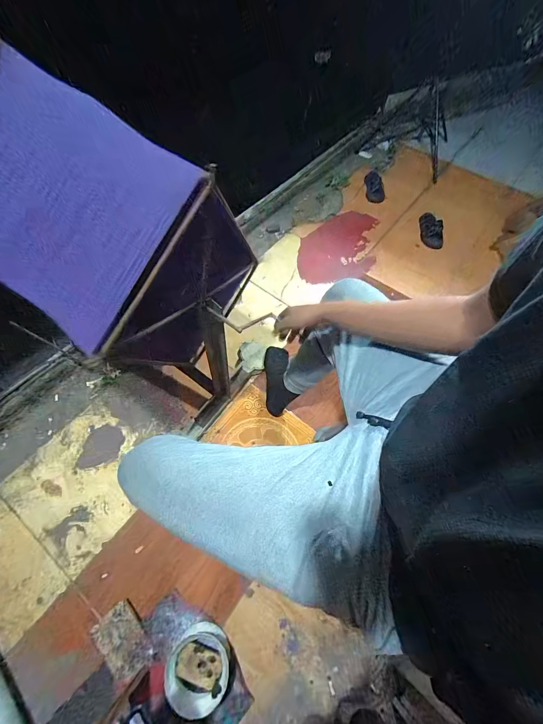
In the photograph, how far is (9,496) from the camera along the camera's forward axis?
84.4cm

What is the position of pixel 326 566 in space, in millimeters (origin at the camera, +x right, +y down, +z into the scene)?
(67, 250, 341)

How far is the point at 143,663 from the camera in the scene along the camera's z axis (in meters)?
0.662

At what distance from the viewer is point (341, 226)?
1.586 m

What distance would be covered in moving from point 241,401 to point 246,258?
0.541 meters

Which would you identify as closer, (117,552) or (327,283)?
(117,552)

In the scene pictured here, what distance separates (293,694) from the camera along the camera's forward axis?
2.254 feet

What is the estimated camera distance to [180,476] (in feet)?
1.355

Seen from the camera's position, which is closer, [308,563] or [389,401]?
[308,563]

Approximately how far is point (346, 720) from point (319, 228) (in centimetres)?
178.9

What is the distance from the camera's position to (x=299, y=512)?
14.81 inches

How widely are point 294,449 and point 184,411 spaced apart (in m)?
0.656

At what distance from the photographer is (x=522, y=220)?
149.7cm

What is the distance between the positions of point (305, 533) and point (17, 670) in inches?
34.89

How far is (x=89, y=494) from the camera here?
2.885ft

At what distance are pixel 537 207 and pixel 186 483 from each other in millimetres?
2033

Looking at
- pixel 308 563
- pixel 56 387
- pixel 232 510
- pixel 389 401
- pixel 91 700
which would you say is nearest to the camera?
pixel 308 563

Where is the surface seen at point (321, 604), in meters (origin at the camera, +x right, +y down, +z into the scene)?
(0.064, 0.314, 0.359)

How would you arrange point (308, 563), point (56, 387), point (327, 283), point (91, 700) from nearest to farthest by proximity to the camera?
point (308, 563)
point (91, 700)
point (56, 387)
point (327, 283)

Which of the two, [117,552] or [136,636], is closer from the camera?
[136,636]

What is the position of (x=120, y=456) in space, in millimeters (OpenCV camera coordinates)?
(-508, 319, 942)

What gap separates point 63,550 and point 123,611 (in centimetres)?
25.0

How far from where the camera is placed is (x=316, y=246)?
58.76 inches
